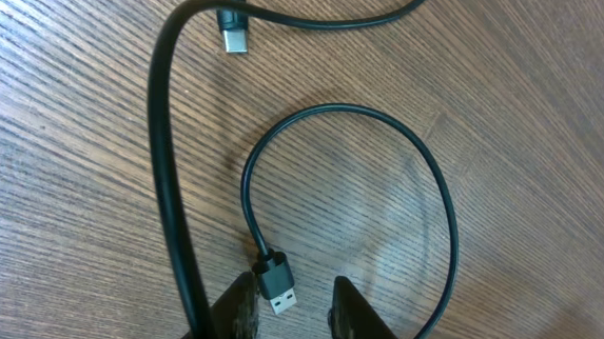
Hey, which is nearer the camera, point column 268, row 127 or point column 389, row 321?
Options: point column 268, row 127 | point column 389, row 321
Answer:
point column 268, row 127
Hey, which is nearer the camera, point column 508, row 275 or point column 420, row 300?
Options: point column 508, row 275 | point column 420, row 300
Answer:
point column 420, row 300
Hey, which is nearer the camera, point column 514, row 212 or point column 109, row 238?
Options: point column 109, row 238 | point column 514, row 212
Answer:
point column 109, row 238
